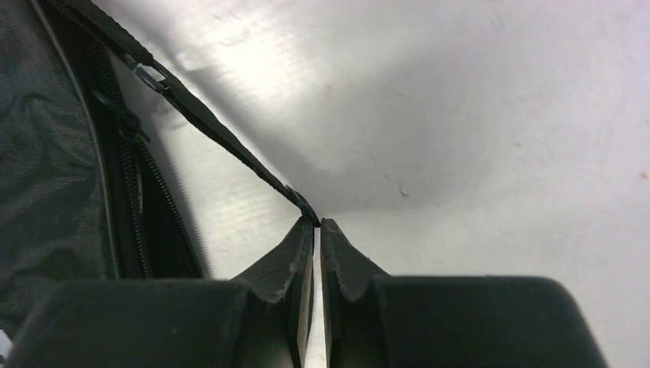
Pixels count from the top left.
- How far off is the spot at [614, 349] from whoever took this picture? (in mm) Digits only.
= 195
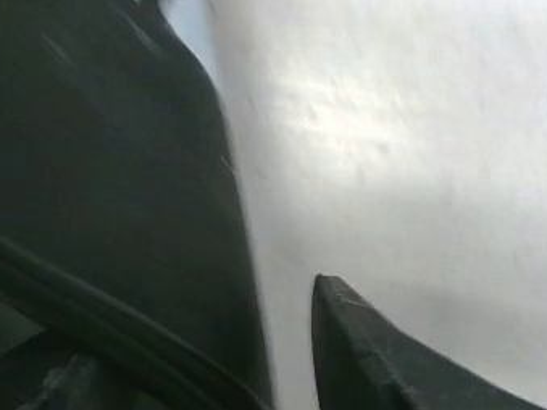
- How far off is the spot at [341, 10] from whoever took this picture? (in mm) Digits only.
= 228
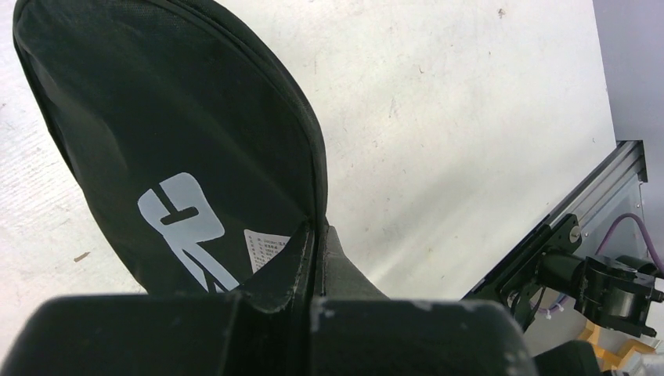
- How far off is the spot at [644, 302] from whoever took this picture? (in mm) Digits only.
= 428
